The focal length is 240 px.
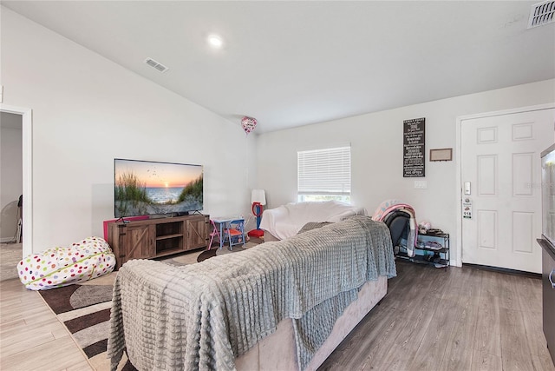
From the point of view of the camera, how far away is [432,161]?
11.8ft

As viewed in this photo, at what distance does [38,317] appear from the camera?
7.02 feet

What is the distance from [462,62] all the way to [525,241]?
2320 mm

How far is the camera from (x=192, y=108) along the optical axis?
4559 millimetres

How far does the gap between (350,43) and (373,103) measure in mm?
1442

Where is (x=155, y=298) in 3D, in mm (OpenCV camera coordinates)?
(-512, 474, 1020)

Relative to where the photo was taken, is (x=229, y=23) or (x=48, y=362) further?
(x=229, y=23)

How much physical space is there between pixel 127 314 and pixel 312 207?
3529 mm

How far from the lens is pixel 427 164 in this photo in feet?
11.9

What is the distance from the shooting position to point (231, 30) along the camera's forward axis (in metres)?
2.64

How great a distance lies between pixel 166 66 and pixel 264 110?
5.65 feet

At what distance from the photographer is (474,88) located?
3.18 meters

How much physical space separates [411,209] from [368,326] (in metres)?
1.58

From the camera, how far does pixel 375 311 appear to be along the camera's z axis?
2.22 metres

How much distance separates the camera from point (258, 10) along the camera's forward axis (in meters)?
2.34

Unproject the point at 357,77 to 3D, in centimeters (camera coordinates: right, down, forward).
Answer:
(105, -140, 317)

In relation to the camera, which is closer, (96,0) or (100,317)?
(100,317)

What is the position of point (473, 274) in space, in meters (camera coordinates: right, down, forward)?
(2.52, 1.14, 3.12)

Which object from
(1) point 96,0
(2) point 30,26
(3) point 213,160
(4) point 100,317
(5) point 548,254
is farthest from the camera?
(3) point 213,160

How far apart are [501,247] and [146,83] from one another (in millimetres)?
5682

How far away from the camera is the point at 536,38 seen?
7.52 feet

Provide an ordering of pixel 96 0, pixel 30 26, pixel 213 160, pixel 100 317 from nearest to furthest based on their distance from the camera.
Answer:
1. pixel 100 317
2. pixel 96 0
3. pixel 30 26
4. pixel 213 160

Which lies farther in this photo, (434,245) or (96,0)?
(434,245)
